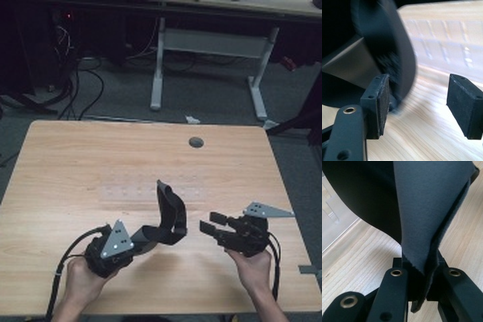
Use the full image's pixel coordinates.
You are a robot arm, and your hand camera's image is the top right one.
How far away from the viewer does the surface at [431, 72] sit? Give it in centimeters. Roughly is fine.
Roughly 29 cm from the viewpoint.
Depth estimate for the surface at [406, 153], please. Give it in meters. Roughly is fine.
Roughly 0.20 m from the viewpoint.
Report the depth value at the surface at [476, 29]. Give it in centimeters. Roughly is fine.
Looks like 26 cm.
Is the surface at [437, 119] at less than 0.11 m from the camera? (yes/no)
No.
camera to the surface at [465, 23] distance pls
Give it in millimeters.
The depth is 264 mm.
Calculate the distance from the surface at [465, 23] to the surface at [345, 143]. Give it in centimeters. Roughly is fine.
Approximately 28 cm.
